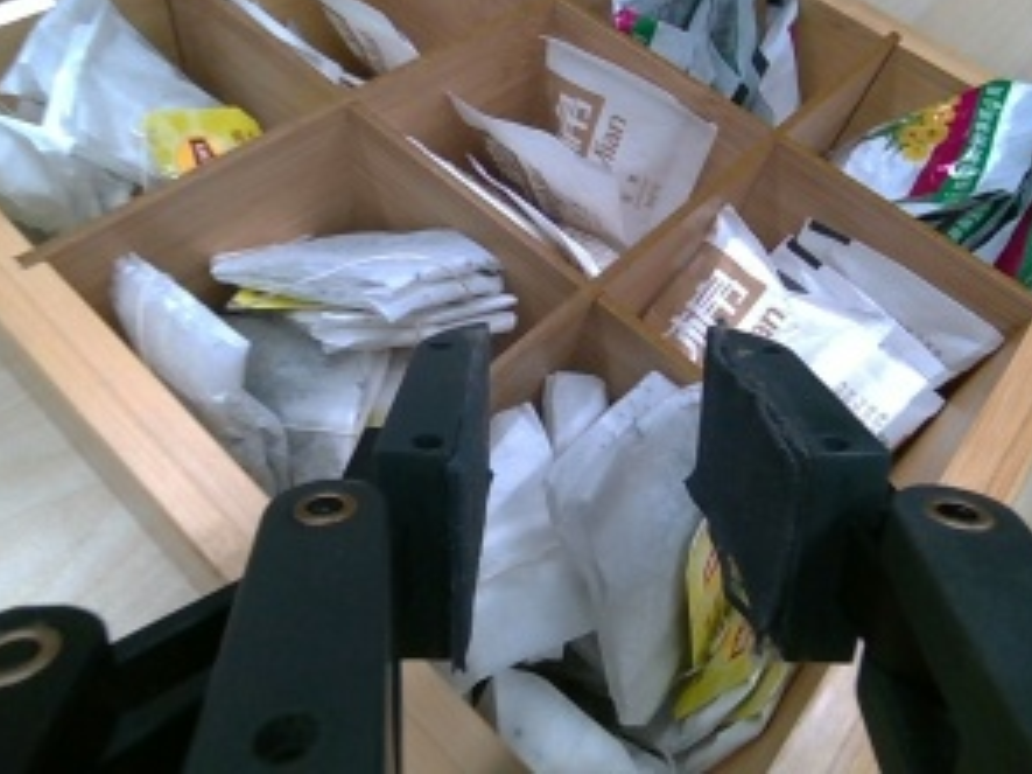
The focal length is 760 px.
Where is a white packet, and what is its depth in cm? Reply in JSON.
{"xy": [194, 348], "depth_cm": 12.5}
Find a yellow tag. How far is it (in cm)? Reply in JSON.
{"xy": [187, 134], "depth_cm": 16.3}
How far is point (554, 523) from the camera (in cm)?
11.5
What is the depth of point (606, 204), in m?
0.180
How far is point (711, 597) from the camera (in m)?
0.127
